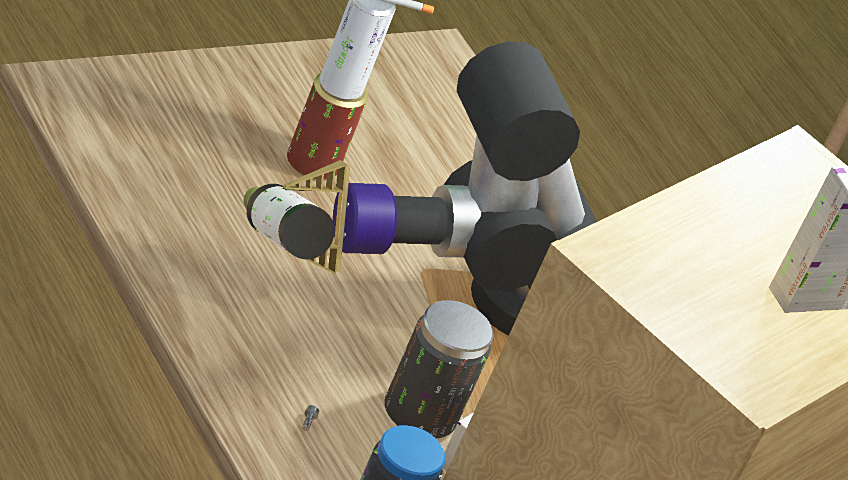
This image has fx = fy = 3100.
The range from the camera to the bottle seen at <289, 220> is 3.29 m.
The depth of the spot at pixel <700, 162> is 5.59 m.
Between the can seen at <324, 130> and the spot at pixel <662, 431>, the nearer to the camera turns out to be the spot at pixel <662, 431>.
Comparing the spot at pixel <446, 232> with the spot at pixel <667, 282>, the object at greater depth is the spot at pixel <446, 232>.
The estimated depth of the spot at pixel <519, 233> from the camera is 3.41 m.
In camera coordinates, the jar seen at <439, 368> has a depth of 3.32 m.
From the viewpoint of this photo, the spot at pixel <522, 292> is 3.56 m away.
